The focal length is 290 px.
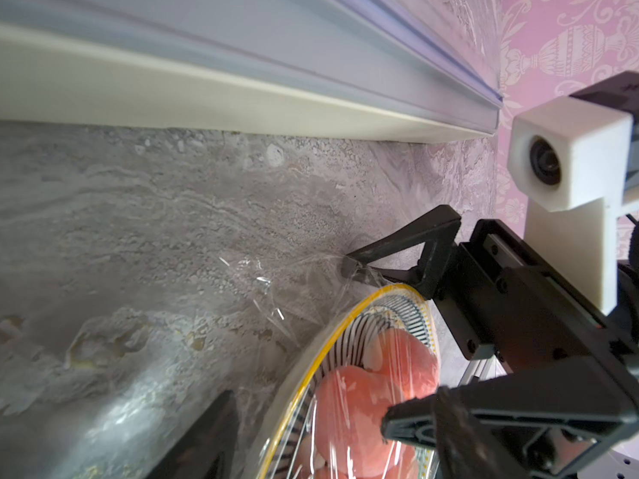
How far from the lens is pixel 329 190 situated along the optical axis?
177mm

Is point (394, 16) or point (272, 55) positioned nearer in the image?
point (272, 55)

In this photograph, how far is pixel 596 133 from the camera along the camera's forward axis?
8.6 centimetres

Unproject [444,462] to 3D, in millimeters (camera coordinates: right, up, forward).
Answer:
(38, -63, 85)

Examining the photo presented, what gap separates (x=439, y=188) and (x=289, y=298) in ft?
0.782

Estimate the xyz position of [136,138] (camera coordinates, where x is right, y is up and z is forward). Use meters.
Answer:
(-0.061, 0.031, 0.100)

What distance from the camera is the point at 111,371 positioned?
99 mm

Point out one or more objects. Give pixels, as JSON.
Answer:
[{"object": "long cream box", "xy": [195, 73]}]

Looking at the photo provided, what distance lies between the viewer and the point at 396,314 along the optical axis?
172 millimetres

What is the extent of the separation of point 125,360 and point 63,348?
0.018 metres

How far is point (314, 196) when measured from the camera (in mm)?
166

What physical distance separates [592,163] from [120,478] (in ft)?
0.617

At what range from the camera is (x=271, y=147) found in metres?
0.142

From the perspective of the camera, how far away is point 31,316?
85 millimetres

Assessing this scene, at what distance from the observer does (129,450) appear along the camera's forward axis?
4.12 inches

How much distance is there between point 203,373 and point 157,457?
0.029m

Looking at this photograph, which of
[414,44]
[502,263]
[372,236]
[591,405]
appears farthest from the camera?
[372,236]

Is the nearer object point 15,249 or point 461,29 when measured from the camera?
point 15,249
